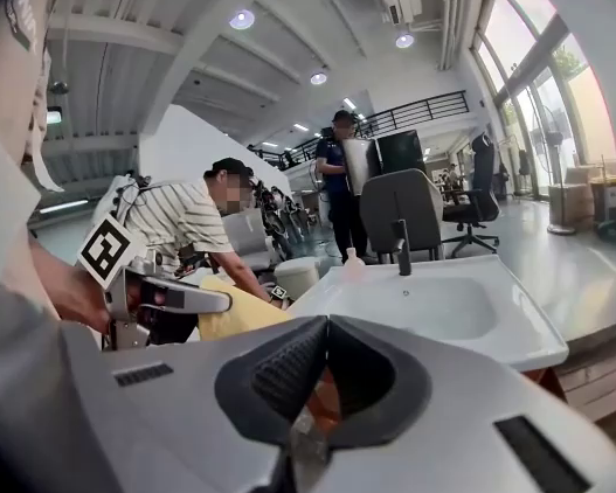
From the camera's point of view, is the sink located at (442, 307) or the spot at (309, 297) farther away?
the spot at (309, 297)
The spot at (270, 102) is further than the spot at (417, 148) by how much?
4.26m
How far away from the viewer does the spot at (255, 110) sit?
5.67m
